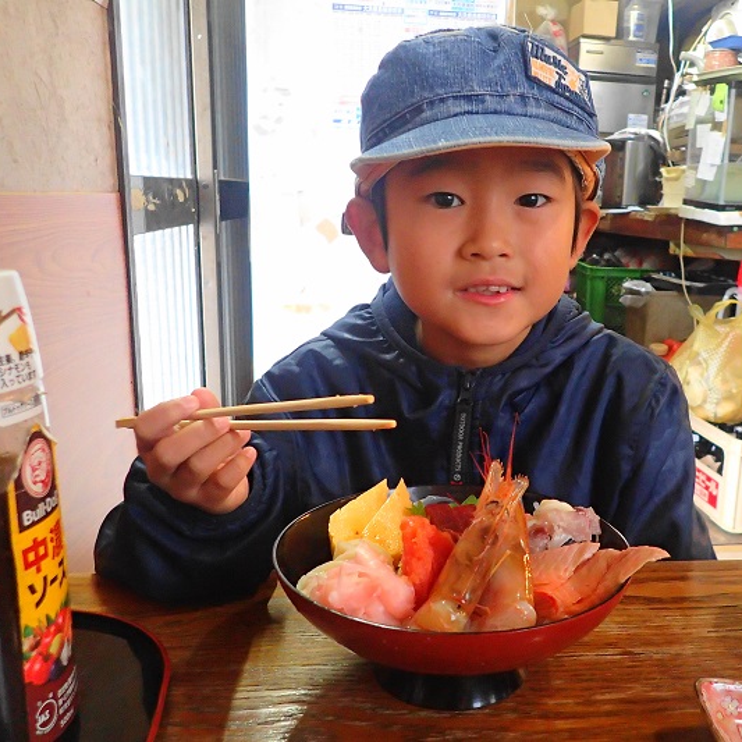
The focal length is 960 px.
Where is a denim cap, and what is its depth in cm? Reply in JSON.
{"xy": [475, 100], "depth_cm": 71.1}
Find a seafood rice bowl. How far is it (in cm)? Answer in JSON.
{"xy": [423, 645], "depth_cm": 46.0}
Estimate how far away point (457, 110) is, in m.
0.71
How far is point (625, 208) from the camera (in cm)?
254.7
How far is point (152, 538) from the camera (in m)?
0.63
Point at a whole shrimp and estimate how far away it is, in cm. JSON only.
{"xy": [474, 556], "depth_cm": 51.3}
